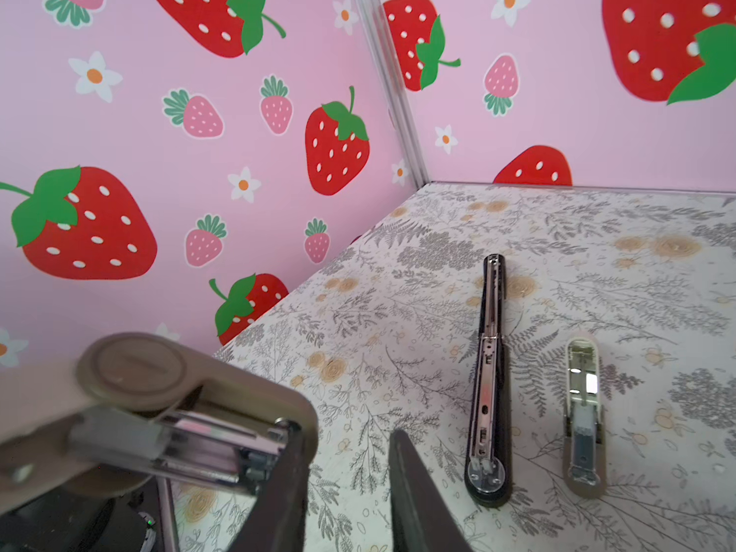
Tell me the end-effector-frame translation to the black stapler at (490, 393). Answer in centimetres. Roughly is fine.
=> 13 cm right, 15 cm down and 16 cm forward
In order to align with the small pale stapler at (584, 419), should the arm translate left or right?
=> right
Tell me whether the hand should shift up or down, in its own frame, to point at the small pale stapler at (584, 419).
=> down
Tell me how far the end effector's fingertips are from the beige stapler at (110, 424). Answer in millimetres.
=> about 58 mm
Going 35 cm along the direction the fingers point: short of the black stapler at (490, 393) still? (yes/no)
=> no
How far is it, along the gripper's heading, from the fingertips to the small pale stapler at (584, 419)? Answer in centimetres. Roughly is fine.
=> about 12 cm
